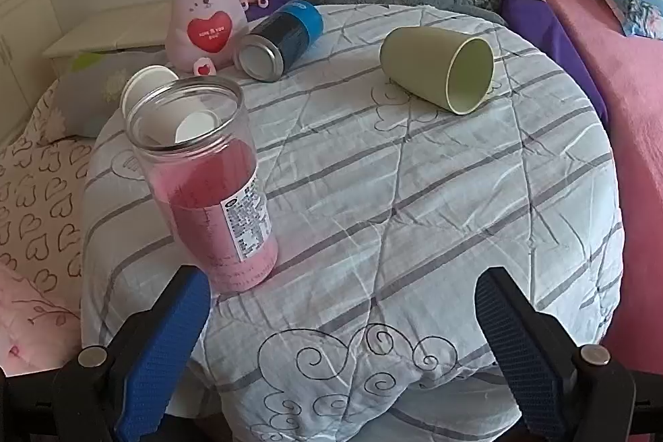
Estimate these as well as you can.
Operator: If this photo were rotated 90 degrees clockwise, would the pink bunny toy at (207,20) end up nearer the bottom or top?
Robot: top
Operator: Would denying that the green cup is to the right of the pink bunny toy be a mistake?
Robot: yes
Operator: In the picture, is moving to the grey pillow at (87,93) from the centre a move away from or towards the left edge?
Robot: towards
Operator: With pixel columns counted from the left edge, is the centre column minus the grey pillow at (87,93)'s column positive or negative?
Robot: positive
